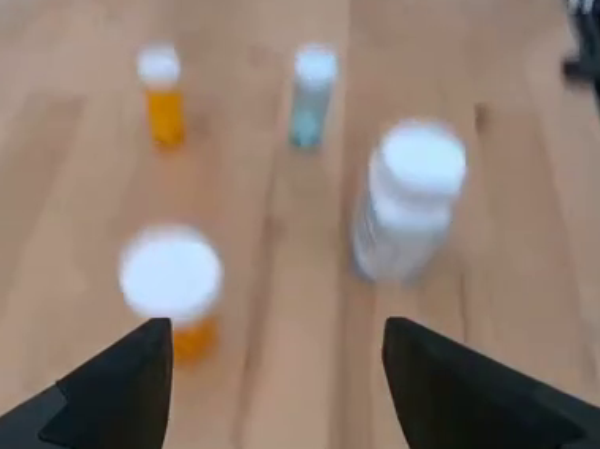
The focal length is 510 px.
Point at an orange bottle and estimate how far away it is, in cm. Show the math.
Location: (173, 285)
Endpoints: (124, 295), (219, 295)
Apparent size = 219 − 124 = 95 px
True size ≈ 4.1 cm
Depth = focal length × true size ÷ apparent size = 510 × 4.1 ÷ 95 = 22.0 cm
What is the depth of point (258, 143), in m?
0.353
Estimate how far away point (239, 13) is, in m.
0.427
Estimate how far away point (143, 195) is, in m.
0.331
